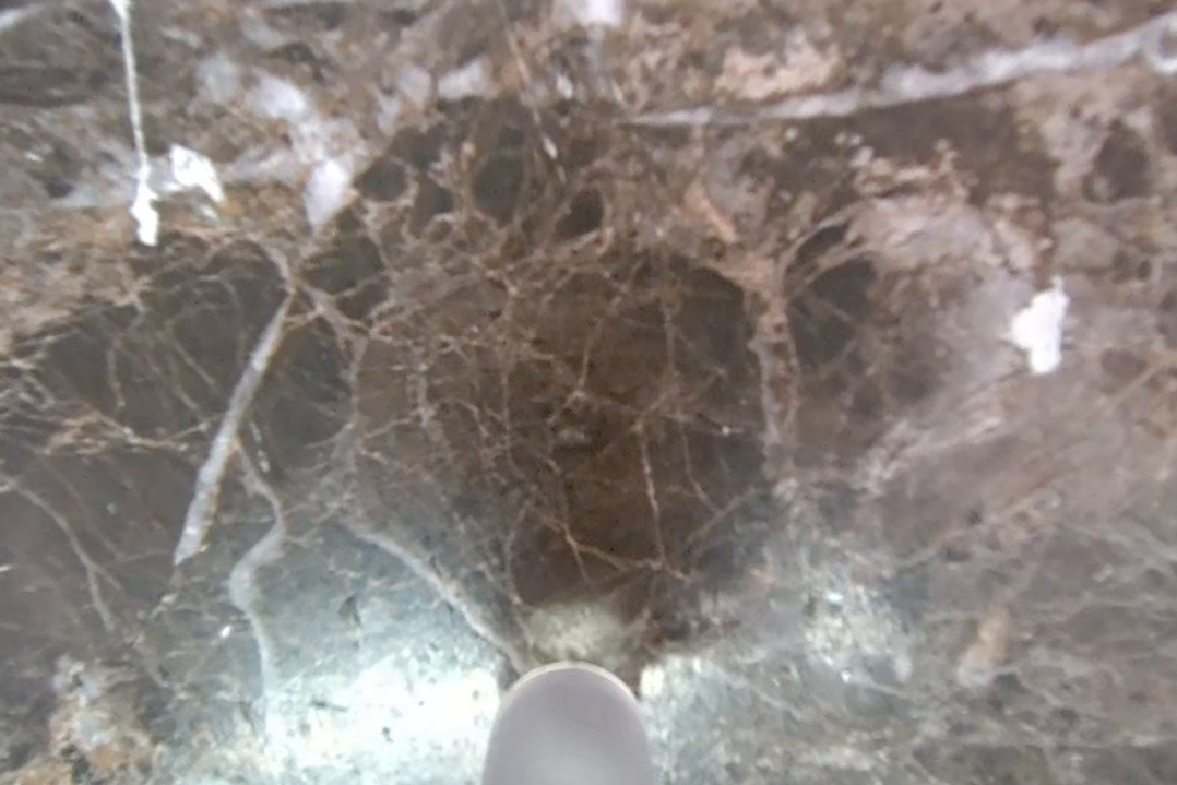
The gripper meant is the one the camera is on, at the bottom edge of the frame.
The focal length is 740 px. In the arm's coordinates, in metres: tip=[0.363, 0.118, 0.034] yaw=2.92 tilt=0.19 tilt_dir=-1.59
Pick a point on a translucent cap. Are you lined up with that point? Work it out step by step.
Translucent cap: pixel (568, 761)
Going straight down, the gripper lands at: (553, 783)
Gap right in the picture ≈ 0.002 m
Gap up in the picture ≈ 0.002 m
Picture right, in the arm's axes = (cos(yaw), sin(yaw)) = (cos(2.92), sin(2.92)) = (-0.976, 0.220)
Picture up, in the arm's axes = (-sin(yaw), cos(yaw)) = (-0.220, -0.976)
Move = gap right × picture right + gap up × picture up = 0.002 × (-0.976, 0.220) + 0.002 × (-0.220, -0.976) = (-0.002, -0.002) m
Goal = tip + move = (0.363, 0.118) + (-0.002, -0.002) = (0.361, 0.116) m
Distance to move = √((-0.002)² + (-0.002)²) = 0.003 m
Lined up (within 0.02 m)? 0.003 < 0.02, so yes
